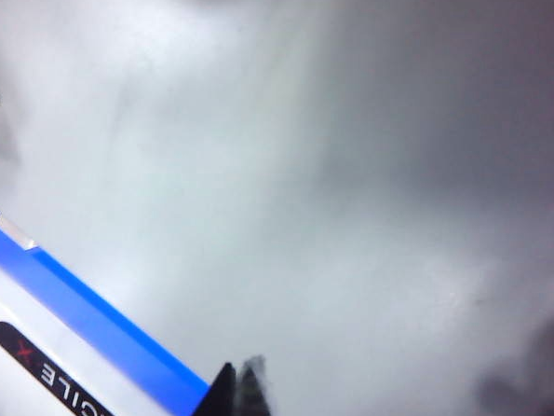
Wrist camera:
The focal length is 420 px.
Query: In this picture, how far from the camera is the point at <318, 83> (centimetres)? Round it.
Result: 13 cm
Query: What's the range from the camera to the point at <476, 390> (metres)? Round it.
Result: 0.14 m
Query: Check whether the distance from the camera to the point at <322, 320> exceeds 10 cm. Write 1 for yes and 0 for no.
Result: 1
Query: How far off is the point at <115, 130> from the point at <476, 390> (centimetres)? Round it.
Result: 17 cm
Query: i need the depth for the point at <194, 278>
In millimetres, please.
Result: 186 mm
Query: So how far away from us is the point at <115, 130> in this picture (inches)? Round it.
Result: 7 in
